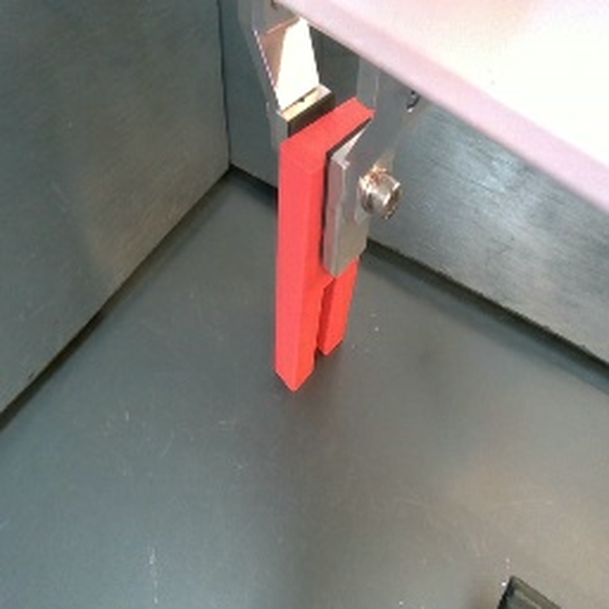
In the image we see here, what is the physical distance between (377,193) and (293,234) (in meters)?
0.04

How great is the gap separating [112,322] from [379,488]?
155 mm

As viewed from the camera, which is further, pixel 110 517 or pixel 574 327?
pixel 574 327

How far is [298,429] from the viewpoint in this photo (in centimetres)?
18.1

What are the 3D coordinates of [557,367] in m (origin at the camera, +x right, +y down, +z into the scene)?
(0.146, 0.025, 0.207)

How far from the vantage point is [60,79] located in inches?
7.66

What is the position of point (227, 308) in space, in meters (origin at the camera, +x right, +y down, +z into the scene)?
(-0.040, 0.000, 0.215)

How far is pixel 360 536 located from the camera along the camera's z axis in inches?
6.23

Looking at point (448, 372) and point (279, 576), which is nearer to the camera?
point (279, 576)

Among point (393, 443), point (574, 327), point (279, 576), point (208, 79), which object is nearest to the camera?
point (279, 576)

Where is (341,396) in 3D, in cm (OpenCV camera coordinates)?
(2.3, 3.4, 19.1)

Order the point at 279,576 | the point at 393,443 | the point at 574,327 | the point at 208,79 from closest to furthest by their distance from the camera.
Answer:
the point at 279,576
the point at 393,443
the point at 574,327
the point at 208,79

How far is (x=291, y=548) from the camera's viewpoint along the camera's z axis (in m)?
0.15

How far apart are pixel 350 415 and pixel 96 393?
127 mm

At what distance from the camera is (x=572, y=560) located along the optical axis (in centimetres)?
15.8

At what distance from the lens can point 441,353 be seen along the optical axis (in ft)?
0.68

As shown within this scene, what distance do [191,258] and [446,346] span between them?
0.16 meters

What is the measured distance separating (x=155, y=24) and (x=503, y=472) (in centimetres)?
27.5

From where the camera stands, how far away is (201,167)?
0.820 ft

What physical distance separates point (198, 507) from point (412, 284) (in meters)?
0.15

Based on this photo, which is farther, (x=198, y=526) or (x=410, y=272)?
(x=410, y=272)

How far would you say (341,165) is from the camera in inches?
4.46

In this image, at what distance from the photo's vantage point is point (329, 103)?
0.441 ft
